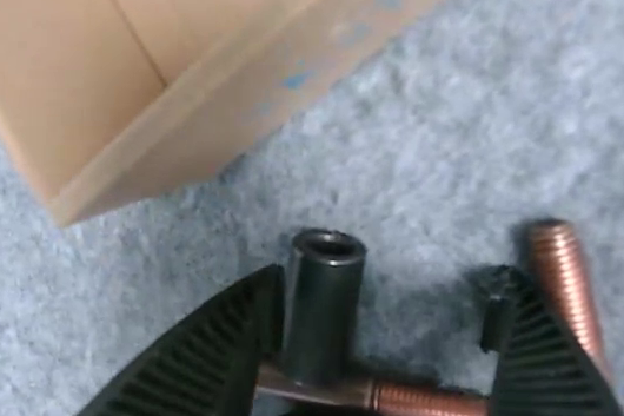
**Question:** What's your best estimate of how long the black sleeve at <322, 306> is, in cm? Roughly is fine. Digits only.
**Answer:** 4

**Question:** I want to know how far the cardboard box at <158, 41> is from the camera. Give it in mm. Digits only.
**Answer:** 134

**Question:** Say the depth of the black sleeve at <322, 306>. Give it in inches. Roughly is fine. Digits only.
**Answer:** 5

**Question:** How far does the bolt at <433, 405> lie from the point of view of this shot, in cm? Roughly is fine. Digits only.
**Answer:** 12

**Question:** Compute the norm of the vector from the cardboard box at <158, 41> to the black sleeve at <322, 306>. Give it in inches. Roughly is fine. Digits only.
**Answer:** 3

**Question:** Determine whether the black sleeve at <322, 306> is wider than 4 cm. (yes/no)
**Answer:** no

